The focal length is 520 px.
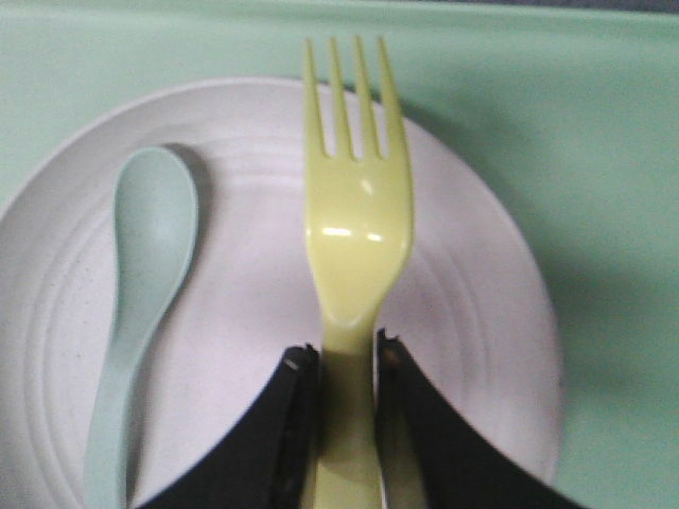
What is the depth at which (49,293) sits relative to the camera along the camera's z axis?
8.44 inches

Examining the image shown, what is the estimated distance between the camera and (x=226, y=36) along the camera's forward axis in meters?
0.219

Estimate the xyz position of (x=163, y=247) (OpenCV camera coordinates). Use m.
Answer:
(-0.068, 0.002, 0.208)

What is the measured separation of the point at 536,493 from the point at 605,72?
19.6 cm

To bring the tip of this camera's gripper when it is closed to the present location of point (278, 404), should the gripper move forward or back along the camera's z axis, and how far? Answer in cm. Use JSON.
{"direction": "back", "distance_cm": 2.9}

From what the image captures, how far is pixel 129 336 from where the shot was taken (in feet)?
0.675

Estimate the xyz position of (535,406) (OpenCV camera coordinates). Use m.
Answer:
(0.070, 0.058, 0.186)

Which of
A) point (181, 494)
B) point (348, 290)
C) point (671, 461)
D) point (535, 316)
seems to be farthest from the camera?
point (671, 461)

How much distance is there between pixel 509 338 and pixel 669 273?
0.072m

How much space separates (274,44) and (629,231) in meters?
0.162

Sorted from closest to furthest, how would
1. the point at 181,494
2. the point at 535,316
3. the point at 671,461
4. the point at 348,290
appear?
the point at 181,494 → the point at 348,290 → the point at 535,316 → the point at 671,461

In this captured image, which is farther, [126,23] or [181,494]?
[126,23]

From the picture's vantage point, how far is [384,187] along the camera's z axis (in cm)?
11.2

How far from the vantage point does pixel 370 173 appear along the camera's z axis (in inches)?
4.47

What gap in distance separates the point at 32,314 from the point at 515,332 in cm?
18.8

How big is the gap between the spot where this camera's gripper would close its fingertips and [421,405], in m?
0.033

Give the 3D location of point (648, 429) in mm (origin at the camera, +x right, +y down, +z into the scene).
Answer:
(122, 73, 205)

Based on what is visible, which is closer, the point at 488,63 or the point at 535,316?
the point at 535,316

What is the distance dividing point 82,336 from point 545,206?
0.197 metres

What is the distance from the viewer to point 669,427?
0.671 ft

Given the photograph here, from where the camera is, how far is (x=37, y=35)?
226mm

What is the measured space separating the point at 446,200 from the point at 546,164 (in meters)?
0.048

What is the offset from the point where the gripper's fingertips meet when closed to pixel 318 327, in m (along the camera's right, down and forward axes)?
(-0.010, 0.003, 0.097)

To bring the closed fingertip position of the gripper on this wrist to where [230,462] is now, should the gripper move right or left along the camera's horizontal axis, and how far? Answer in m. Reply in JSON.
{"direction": "left", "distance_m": 0.017}

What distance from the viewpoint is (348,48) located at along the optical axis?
0.703ft

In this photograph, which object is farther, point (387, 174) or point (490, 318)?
point (490, 318)

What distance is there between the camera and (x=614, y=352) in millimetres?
207
